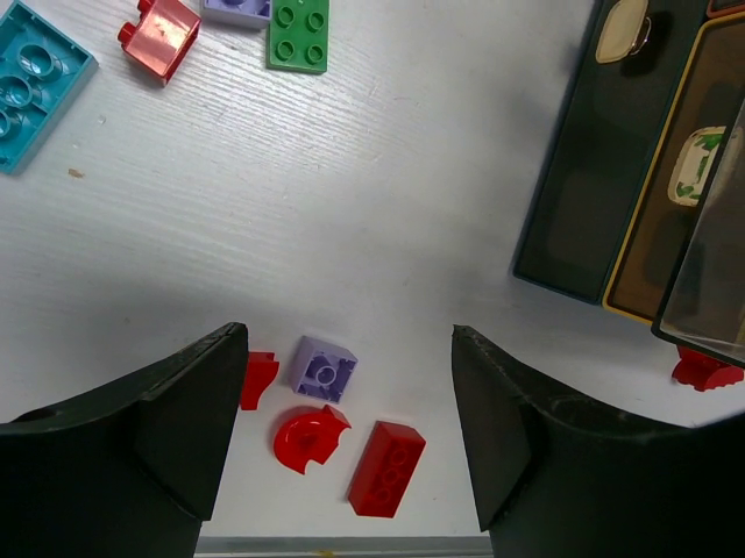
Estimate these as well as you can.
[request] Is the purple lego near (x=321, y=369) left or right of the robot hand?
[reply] left
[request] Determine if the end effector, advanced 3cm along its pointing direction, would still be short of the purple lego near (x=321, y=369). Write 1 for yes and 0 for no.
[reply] 1
